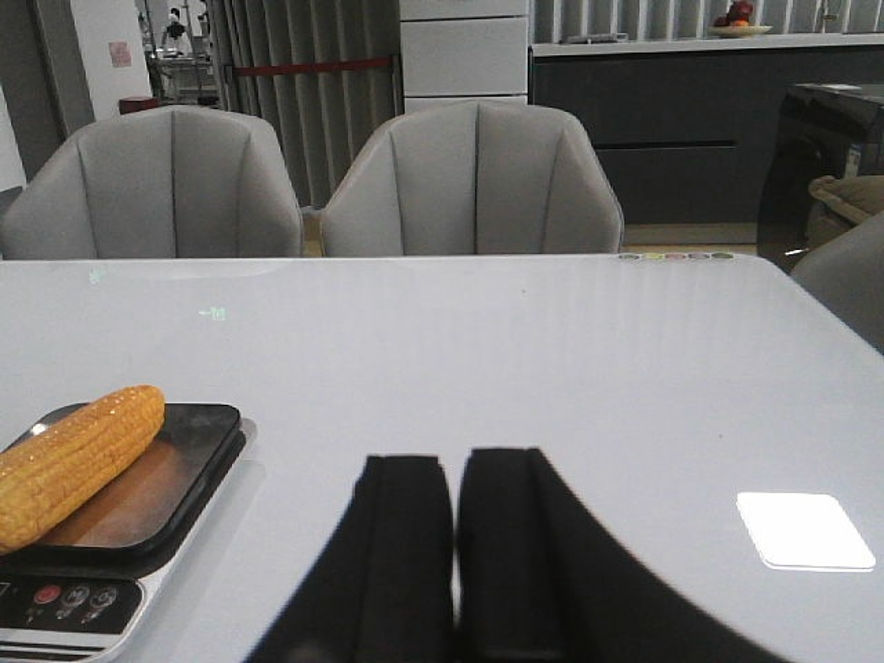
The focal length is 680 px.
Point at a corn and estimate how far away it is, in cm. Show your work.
Pixel: (50, 473)
Edge pixels: (54, 424), (93, 493)
Apparent size = sqrt((93 - 54)^2 + (493 - 424)^2) = 79 px
Physical size ≈ 4.4 cm
Depth = focal length * physical size / apparent size = 680 * 4.4 / 79 = 37.9 cm
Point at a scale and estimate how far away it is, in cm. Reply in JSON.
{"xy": [78, 590], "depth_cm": 33.5}
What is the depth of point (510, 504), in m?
0.101
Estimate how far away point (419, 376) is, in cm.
58.5
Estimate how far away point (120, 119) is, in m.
1.207
